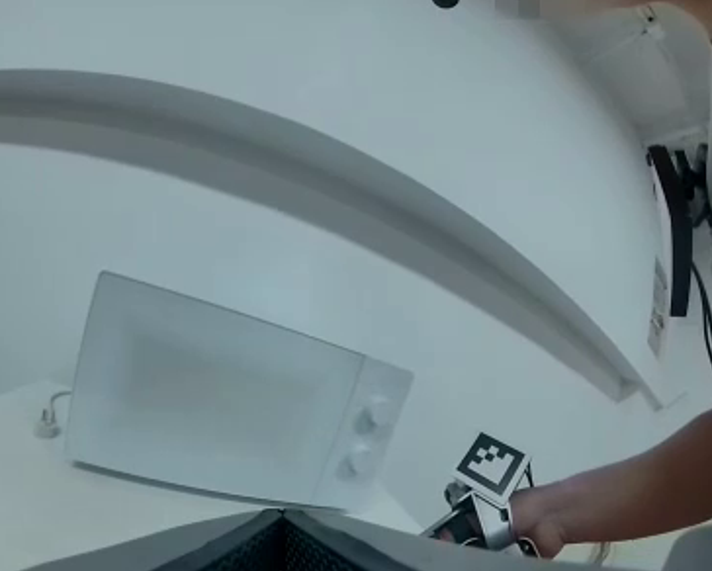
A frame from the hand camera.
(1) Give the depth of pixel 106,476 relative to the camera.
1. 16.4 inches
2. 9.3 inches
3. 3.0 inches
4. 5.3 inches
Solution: 2.
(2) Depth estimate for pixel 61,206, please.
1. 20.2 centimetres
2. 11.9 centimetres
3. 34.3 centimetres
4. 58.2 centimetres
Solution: 4.
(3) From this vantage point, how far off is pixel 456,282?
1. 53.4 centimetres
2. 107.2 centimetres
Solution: 2.
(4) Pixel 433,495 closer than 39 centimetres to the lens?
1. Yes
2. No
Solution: 2.
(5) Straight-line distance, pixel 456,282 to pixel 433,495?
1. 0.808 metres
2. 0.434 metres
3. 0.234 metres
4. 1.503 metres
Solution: 1.
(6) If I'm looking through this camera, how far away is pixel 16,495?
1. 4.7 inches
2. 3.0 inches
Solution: 1.
